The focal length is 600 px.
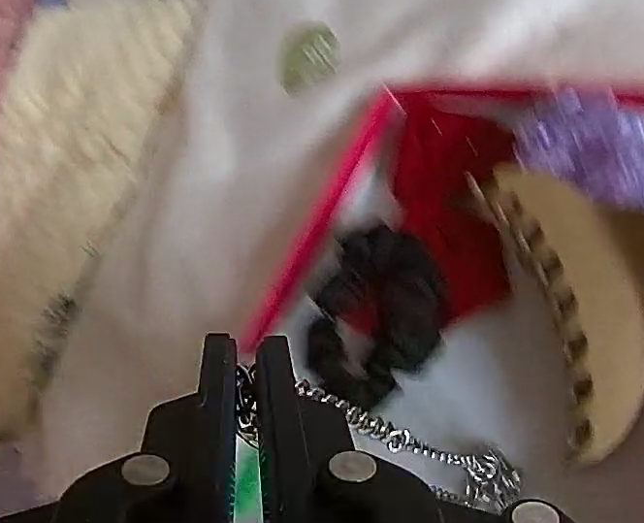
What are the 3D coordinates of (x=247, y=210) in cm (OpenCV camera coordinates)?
(-5.0, -3.4, 39.9)

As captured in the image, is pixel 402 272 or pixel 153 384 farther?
pixel 153 384

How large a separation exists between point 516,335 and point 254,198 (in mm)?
216

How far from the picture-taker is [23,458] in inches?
16.28

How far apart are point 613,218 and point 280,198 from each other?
0.228 metres

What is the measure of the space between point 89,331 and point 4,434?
12.4 cm

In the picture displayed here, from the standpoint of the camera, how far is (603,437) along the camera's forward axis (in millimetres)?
184

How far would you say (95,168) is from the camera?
0.498 meters

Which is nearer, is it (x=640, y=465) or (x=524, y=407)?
(x=640, y=465)

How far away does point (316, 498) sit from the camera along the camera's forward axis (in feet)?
0.260

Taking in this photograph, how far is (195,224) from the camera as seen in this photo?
1.389 ft

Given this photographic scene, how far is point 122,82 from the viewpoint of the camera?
514mm

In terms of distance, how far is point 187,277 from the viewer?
1.307 ft

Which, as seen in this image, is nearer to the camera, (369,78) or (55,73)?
(369,78)

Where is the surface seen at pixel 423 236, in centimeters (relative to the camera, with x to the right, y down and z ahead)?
(4.7, -1.1, 27.5)

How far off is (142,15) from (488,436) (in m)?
0.500

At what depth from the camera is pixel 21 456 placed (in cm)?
41.7
